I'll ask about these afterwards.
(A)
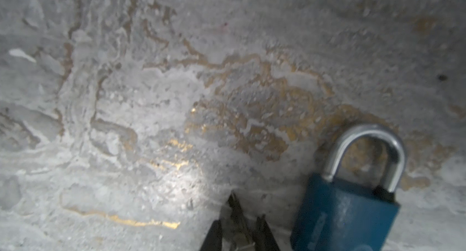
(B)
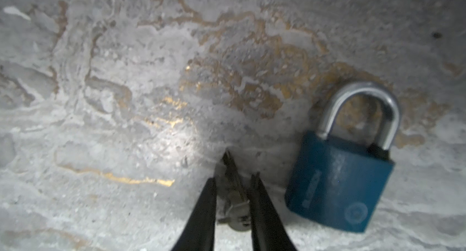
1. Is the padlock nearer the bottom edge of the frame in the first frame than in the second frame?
Yes
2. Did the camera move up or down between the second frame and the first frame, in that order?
Up
